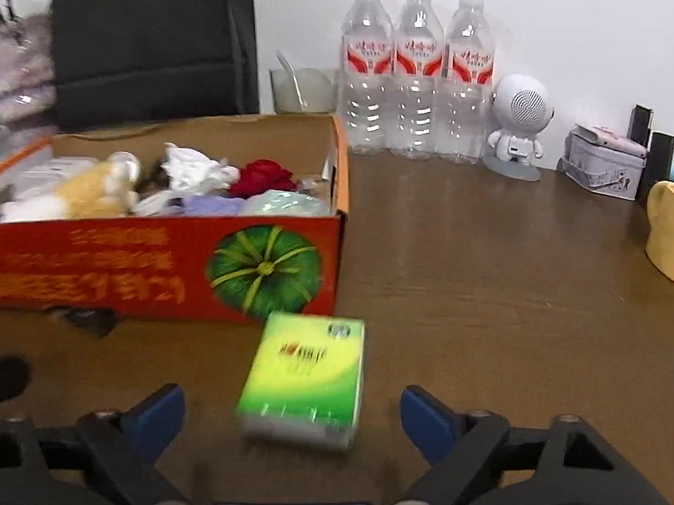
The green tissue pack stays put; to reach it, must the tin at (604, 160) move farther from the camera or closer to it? Closer.
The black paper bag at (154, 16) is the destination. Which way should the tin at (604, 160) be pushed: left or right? Left.
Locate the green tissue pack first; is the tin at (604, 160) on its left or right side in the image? Right.
